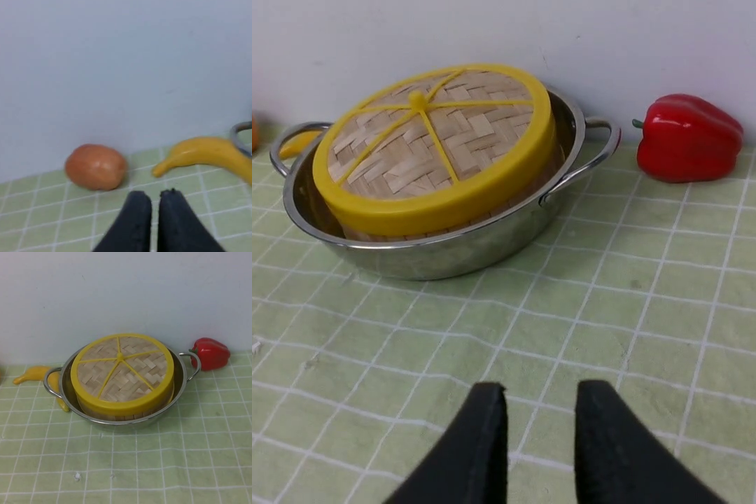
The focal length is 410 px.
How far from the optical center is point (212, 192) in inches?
19.74

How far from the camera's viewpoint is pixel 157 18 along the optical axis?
1.706 feet

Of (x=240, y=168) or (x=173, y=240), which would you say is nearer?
(x=173, y=240)

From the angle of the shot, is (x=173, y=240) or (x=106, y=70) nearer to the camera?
(x=173, y=240)

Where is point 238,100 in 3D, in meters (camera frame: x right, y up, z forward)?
(0.161, 0.037, 0.586)

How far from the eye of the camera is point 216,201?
1.593ft

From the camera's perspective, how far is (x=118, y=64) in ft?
1.81

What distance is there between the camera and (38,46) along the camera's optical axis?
536 millimetres

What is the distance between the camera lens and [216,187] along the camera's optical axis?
1.666ft

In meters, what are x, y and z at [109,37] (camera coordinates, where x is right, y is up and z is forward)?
(-0.021, 0.114, 0.532)

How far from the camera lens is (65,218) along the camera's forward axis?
535 mm

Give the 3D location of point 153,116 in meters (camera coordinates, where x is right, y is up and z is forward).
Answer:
(0.040, 0.014, 0.598)

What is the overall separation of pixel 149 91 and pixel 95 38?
105 mm

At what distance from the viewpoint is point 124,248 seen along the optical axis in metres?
0.09

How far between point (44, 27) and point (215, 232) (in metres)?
0.32

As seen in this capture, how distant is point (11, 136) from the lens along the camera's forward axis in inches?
24.10

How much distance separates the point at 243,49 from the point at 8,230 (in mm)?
390

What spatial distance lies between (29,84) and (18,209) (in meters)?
0.17

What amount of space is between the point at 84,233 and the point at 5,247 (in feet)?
0.33

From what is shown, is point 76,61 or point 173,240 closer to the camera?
point 173,240

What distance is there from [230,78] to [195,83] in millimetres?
49
